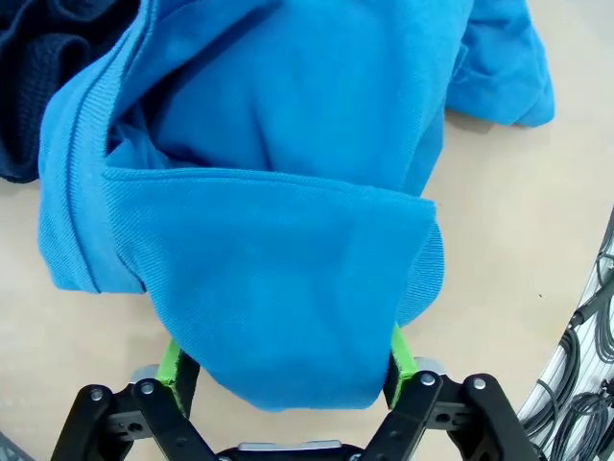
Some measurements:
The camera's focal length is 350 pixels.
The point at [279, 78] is 3 in above the tabletop.
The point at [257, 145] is 3 in above the tabletop.
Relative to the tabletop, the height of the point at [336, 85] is 3 in.
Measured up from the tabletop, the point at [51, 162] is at 3 in.
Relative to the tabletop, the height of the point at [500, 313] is 0 in.
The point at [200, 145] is 2 in above the tabletop.
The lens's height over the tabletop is 7 in.
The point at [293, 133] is 3 in above the tabletop.
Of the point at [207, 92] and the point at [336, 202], the point at [336, 202] is higher.
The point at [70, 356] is 0 in above the tabletop.
